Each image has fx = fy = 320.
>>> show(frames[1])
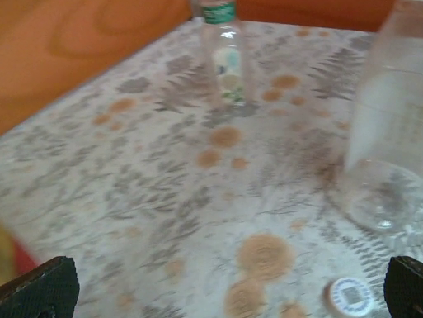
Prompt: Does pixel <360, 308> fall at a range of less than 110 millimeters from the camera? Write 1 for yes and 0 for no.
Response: 0

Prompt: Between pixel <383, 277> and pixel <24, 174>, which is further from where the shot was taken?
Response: Pixel <24, 174>.

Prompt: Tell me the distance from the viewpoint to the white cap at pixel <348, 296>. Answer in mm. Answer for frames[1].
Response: 221 millimeters.

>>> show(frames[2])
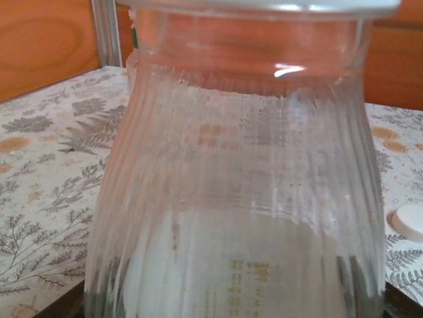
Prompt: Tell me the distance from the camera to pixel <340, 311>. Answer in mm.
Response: 64 millimeters.

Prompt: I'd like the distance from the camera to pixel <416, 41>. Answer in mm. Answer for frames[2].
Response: 520 millimeters.

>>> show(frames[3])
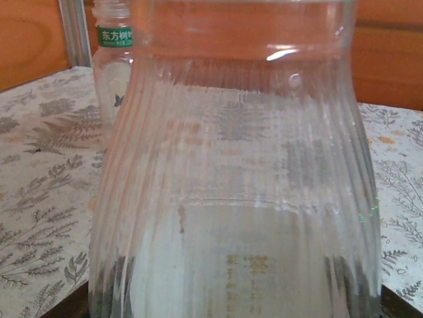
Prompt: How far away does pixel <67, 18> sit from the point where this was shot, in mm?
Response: 694 millimeters.

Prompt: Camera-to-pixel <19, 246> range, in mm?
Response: 248 millimeters.

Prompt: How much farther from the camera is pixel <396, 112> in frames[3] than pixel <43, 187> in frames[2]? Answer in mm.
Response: 203 millimeters.

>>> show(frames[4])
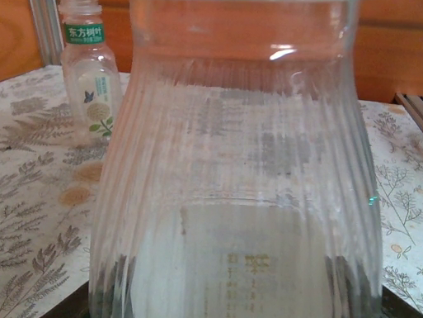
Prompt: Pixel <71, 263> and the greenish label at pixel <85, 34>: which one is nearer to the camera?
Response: Pixel <71, 263>.

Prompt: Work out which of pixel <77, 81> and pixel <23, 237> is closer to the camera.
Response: Pixel <23, 237>.

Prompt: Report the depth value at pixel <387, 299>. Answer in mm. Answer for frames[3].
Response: 67 millimeters.

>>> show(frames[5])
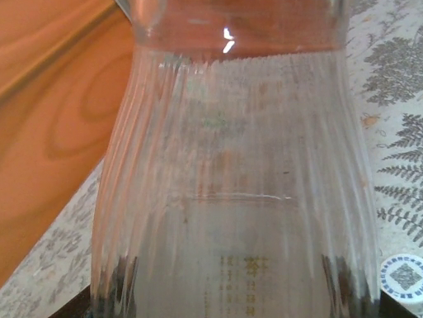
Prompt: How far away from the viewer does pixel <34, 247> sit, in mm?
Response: 500 millimeters.

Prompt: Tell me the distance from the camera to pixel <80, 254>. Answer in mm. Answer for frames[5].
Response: 408 millimeters.

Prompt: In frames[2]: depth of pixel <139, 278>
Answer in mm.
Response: 65 millimeters.

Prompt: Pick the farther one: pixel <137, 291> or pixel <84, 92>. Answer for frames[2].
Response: Pixel <84, 92>.

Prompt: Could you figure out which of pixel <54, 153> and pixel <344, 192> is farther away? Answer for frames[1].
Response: Pixel <54, 153>.

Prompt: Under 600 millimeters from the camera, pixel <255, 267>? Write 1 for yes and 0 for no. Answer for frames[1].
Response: 1

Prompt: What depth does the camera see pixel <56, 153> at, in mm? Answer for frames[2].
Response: 375 millimeters.

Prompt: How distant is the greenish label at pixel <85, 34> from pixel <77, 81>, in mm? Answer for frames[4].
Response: 50 millimeters.

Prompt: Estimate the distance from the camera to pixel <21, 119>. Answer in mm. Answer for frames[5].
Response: 562 millimeters.

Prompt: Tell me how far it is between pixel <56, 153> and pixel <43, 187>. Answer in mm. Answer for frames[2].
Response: 67 millimeters.

